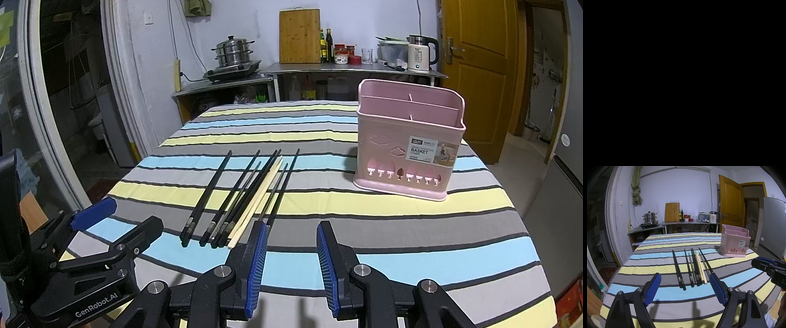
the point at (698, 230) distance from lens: 5.6 feet
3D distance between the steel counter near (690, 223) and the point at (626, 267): 4.0 feet
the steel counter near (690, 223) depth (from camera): 4.1 feet
